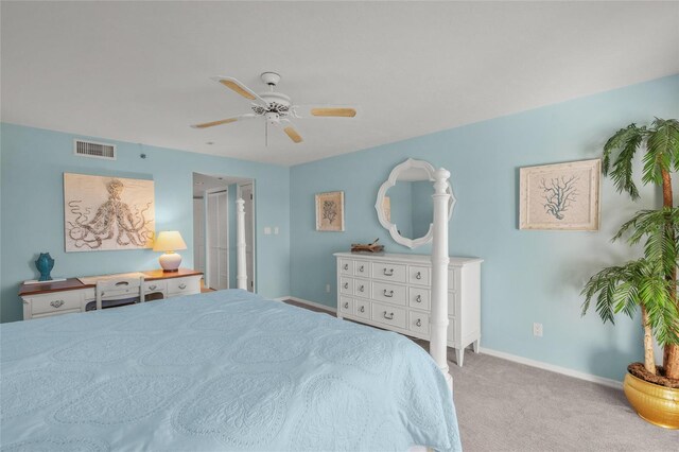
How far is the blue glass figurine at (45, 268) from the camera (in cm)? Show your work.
Opposite edges: (44, 252), (44, 281)
Actual size ≈ 28.9 cm
Apparent size = 281 - 252 = 29 px
Focal length ≈ 310 px
Distance from the camera = focal length · actual size / apparent size = 310 · 28.9 / 29 = 308.9 cm
